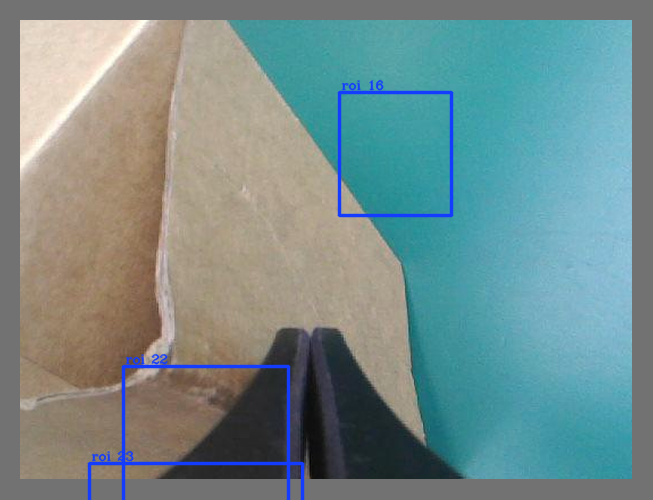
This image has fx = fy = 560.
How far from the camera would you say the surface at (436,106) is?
roughly 11.6 in

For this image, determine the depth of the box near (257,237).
roughly 5.8 in

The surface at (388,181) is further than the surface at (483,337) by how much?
roughly 1.5 in

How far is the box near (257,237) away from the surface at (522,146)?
roughly 6.7 in

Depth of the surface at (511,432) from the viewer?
roughly 9.6 in

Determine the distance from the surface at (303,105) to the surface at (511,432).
roughly 8.1 in

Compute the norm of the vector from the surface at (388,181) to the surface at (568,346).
roughly 4.6 in

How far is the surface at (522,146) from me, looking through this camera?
roughly 10.6 in

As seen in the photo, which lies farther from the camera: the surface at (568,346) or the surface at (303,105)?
the surface at (303,105)

